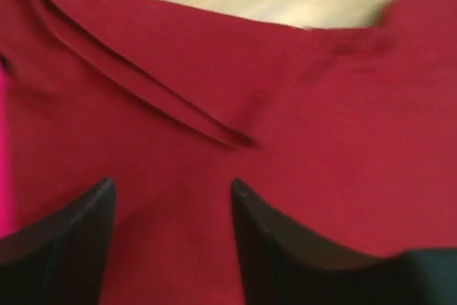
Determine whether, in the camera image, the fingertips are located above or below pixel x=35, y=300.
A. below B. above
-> B
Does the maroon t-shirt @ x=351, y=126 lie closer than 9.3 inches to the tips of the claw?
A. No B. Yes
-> B
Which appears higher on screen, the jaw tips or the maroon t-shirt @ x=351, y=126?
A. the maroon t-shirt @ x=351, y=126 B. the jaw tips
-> A
